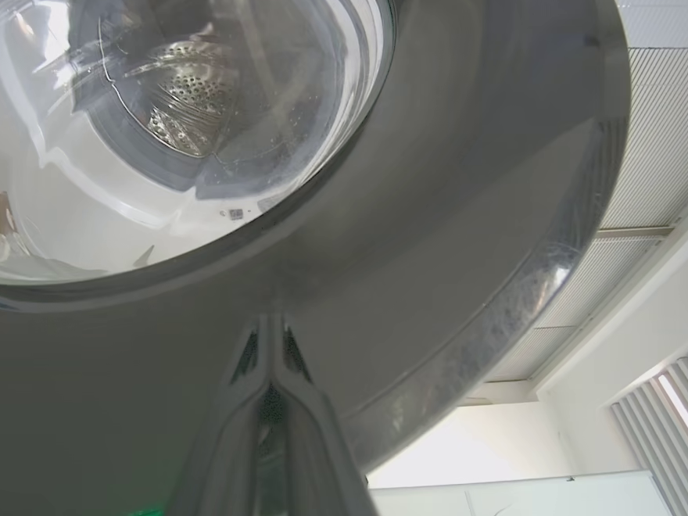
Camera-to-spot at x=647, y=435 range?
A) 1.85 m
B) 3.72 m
A
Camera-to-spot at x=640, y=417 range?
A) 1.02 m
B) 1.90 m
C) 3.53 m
B
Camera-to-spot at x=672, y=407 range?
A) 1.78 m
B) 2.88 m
A
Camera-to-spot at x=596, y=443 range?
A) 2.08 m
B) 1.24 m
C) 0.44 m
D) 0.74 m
A
